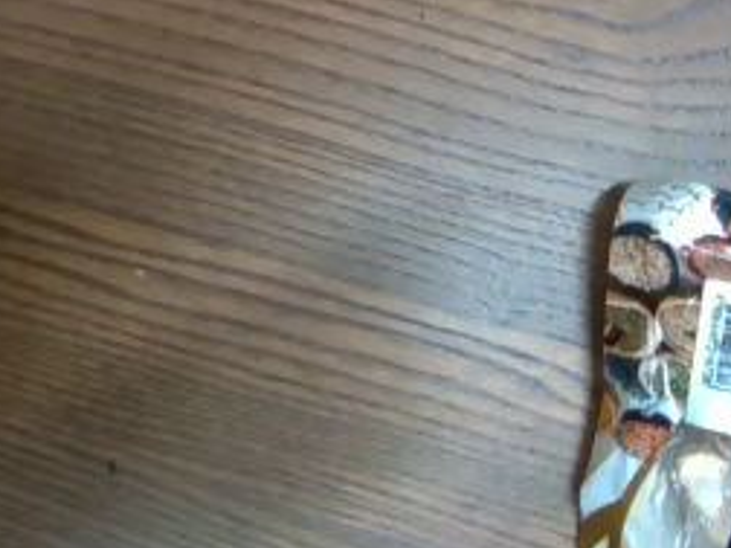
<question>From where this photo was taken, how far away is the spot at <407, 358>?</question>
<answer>I'd estimate 11.6 in.</answer>
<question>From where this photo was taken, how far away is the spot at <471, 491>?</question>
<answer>I'd estimate 11.7 in.</answer>
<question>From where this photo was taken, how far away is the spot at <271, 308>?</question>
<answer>I'd estimate 11.5 in.</answer>
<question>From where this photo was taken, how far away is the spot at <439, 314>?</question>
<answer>I'd estimate 11.6 in.</answer>
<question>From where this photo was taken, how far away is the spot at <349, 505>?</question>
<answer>I'd estimate 11.7 in.</answer>
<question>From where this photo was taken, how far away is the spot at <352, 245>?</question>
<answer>I'd estimate 11.5 in.</answer>
